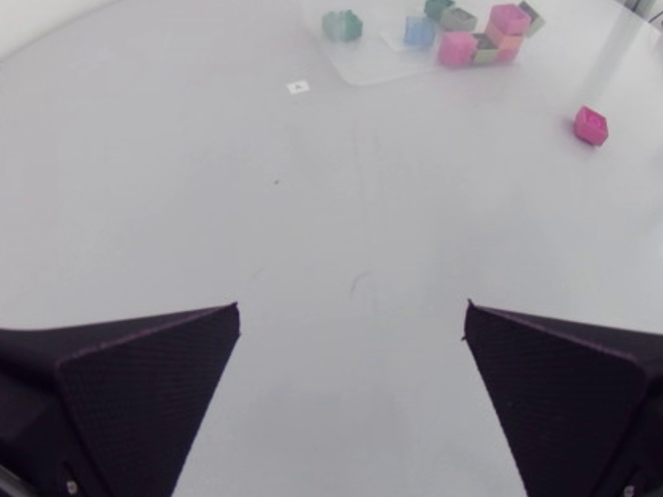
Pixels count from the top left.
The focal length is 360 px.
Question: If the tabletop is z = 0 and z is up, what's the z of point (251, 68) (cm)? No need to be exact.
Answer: Roughly 0 cm

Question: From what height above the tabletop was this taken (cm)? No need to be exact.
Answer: Roughly 21 cm

